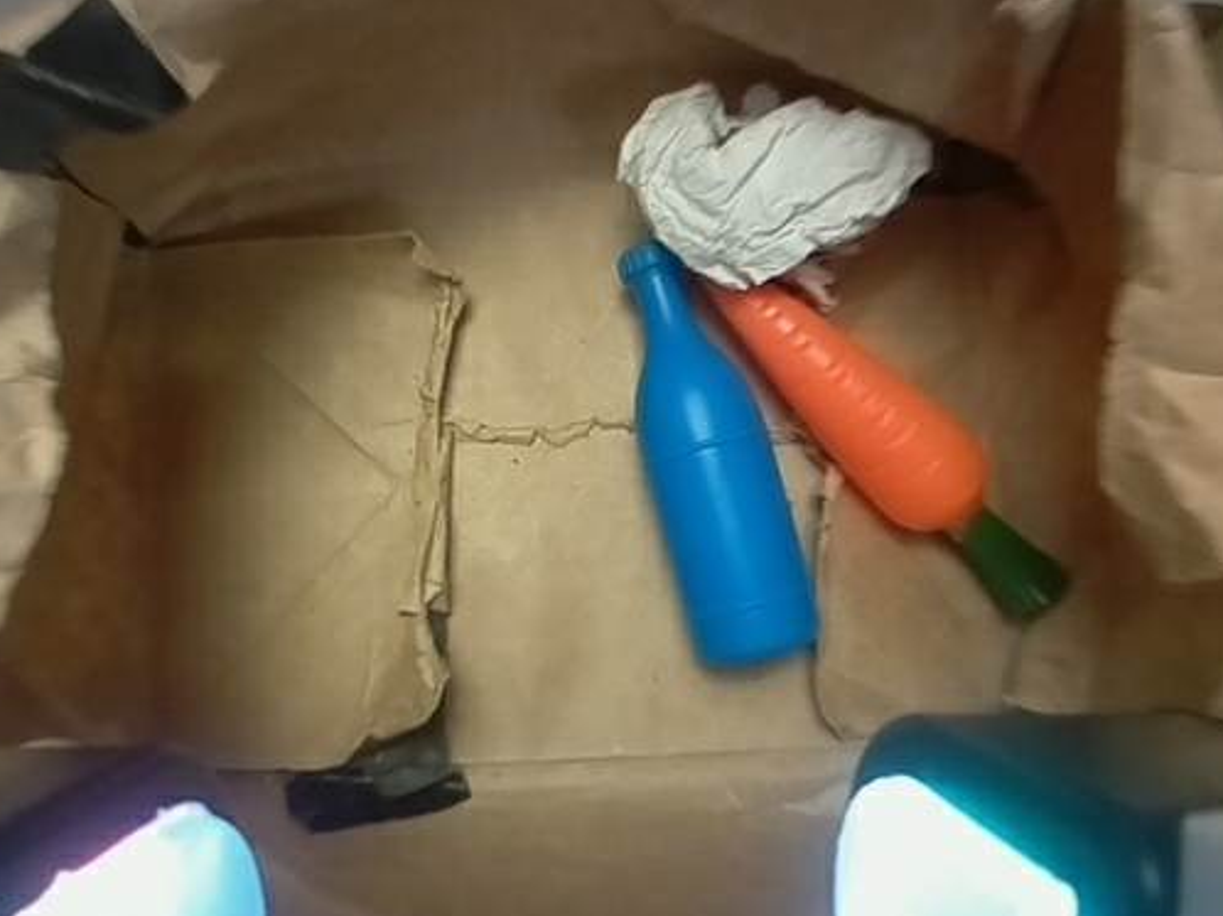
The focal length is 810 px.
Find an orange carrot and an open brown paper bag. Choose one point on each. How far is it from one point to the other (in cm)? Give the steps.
Orange carrot: at (860, 416), depth ≈ 20.0 cm
Open brown paper bag: at (254, 548), depth ≈ 23.1 cm
Gap across the image ≈ 16.4 cm
Depth gap = 23.1 - 20.0 = 3.1 cm
Total distance = √(gap across the image² + depth gap²) = √(16.4² + 3.1²) = 16.7 cm
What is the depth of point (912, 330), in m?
0.221
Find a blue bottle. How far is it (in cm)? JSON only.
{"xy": [718, 504], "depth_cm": 19.9}
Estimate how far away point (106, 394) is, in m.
0.226
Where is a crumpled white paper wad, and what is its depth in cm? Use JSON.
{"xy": [774, 168], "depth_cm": 18.0}
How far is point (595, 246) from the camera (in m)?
0.232
